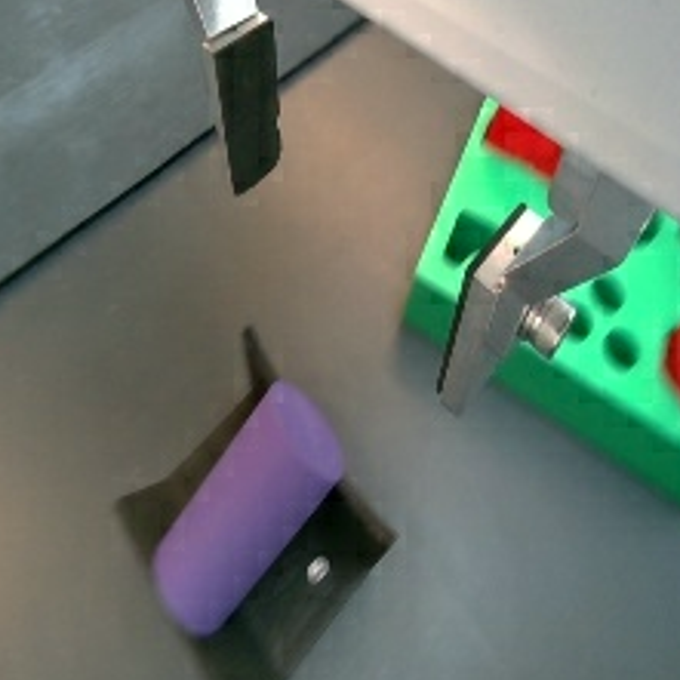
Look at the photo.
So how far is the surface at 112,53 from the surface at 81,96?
3.4 centimeters

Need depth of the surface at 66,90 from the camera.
34.8 centimeters

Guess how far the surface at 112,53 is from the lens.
36.1 centimeters

